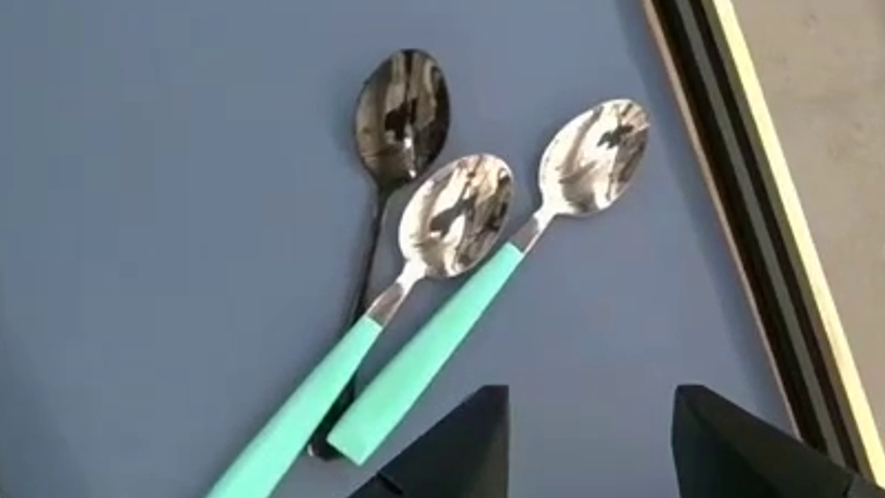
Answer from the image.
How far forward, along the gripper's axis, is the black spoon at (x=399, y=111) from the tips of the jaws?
Estimated 20.7 centimeters.
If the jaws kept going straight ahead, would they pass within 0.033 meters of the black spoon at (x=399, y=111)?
No
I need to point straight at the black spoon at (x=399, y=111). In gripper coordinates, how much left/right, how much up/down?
It's 6.8 centimeters left and 2.6 centimeters up.
